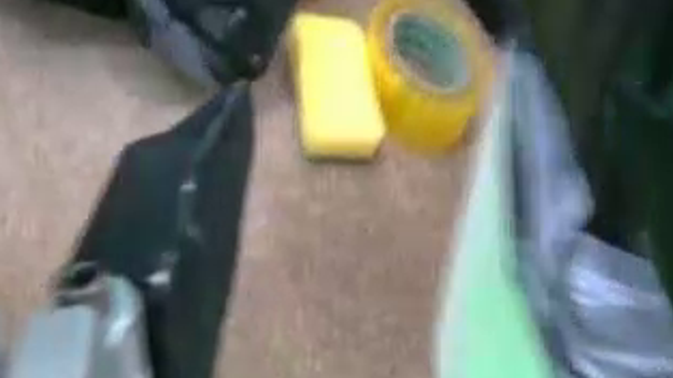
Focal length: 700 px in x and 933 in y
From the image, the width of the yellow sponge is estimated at 70 millimeters.
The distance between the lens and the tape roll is 687 millimeters.
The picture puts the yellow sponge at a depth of 604 millimeters.
